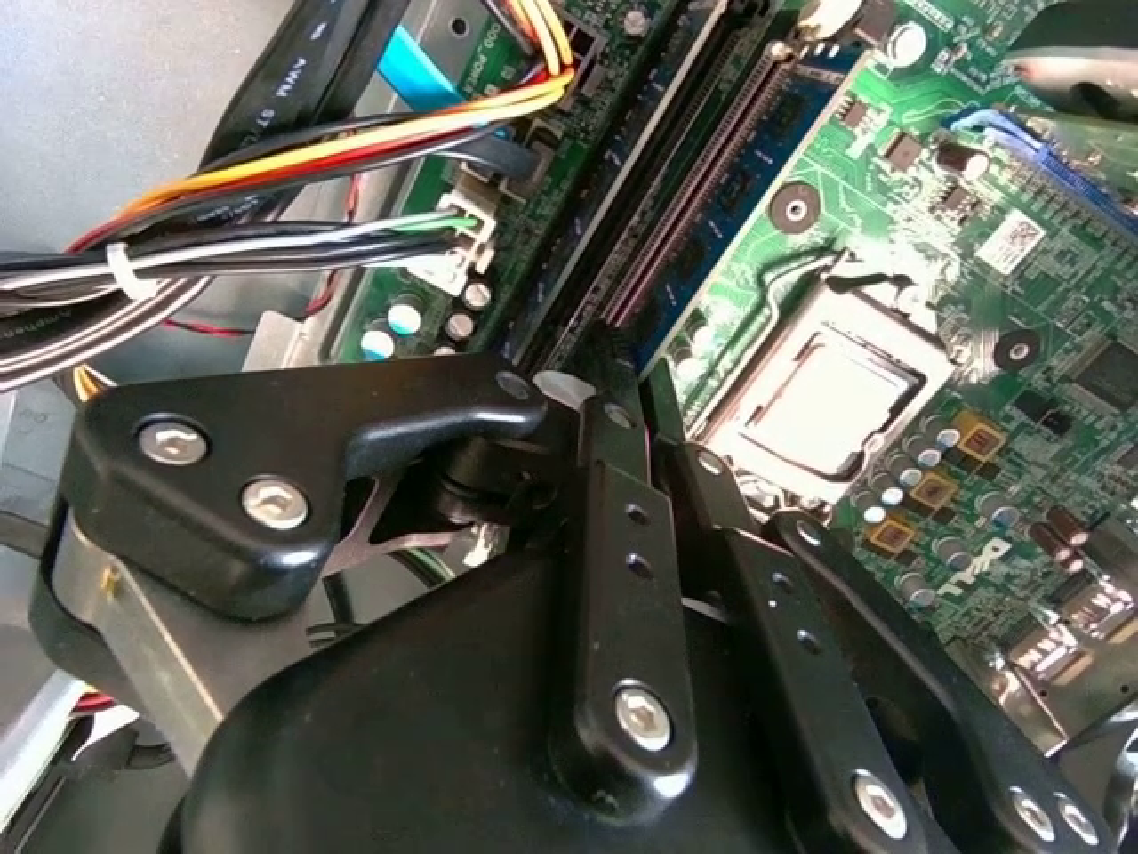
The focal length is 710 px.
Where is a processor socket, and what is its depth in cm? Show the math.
Position in the image: (843, 378)
Edge pixels: (761, 478), (897, 313)
Apparent span = sqrt((897 - 761)^2 + (478 - 313)^2) = 214 px
True span: about 5.5 cm
Depth = focal length * true span / apparent span = 710 * 5.5 / 214 = 18.2 cm
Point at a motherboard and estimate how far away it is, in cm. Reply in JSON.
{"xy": [824, 205], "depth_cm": 16.3}
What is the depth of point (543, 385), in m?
0.136
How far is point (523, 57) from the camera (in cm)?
14.2
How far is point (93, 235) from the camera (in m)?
0.111
